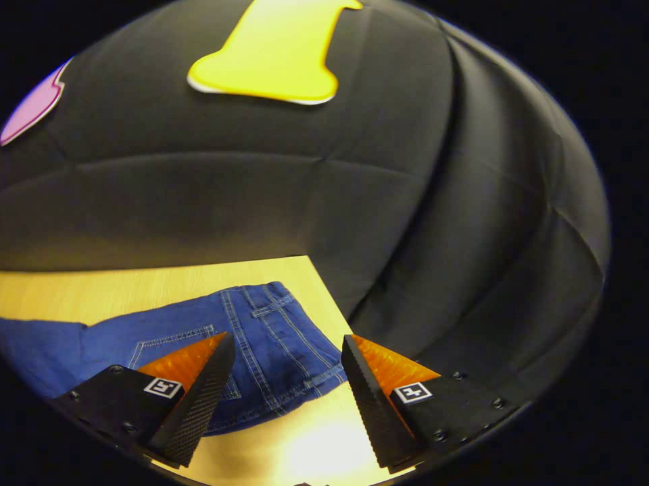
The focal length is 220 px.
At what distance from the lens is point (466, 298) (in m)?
0.486

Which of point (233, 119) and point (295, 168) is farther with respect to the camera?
point (295, 168)

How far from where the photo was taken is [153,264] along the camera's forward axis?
9.98 inches

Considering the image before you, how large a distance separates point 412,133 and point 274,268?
0.337 meters

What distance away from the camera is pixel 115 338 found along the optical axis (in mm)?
143

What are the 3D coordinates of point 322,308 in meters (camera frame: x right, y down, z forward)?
(0.000, 0.114, 0.317)

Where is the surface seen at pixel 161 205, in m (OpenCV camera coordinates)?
(-0.179, -0.050, 0.187)

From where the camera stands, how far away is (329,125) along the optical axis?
0.208 metres

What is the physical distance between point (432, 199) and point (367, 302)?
429mm

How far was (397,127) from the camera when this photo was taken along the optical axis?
0.248 metres

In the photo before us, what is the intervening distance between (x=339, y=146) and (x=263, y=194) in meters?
0.113

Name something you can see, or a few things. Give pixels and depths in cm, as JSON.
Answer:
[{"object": "waist", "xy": [272, 338], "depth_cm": 22.5}]

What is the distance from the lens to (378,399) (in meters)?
0.064

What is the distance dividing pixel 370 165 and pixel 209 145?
0.683 feet

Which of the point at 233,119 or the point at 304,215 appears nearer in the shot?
the point at 233,119

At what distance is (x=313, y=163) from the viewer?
0.239 meters

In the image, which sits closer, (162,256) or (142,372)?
(142,372)

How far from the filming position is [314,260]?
0.408 m
